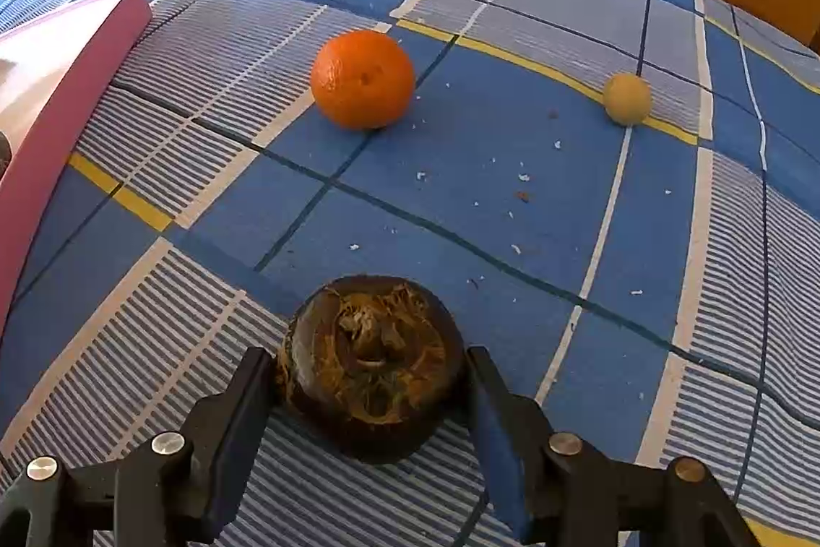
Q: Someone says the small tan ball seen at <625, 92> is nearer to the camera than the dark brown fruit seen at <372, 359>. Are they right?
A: no
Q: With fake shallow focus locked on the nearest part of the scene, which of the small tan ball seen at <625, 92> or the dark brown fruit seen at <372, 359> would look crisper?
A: the dark brown fruit
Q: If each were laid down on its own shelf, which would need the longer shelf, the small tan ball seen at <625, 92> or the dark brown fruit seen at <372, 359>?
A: the dark brown fruit
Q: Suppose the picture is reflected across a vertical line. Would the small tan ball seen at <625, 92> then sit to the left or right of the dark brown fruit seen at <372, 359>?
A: left
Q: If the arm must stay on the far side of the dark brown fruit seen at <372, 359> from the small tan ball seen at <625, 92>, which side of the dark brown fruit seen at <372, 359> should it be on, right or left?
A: left
